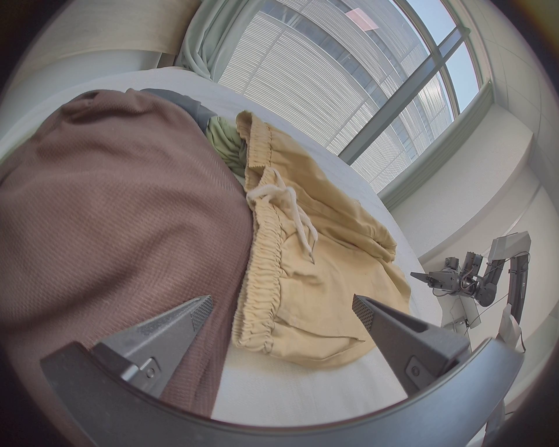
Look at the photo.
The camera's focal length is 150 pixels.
Given the surface at <170, 222> and the surface at <277, 84>, return the one closer to the camera.
Answer:
The surface at <170, 222>
Tell me the distance from the viewpoint to the surface at <401, 215>. Give it in centimeters.
Answer:
Roughly 170.3 cm
Roughly how much farther back than the surface at <185, 142> is the surface at <360, 100> (centimeters)?
Answer:
Roughly 79.1 cm
How much distance separates the camera from the surface at <184, 197> (centimeters)?
Answer:
Roughly 9.6 cm
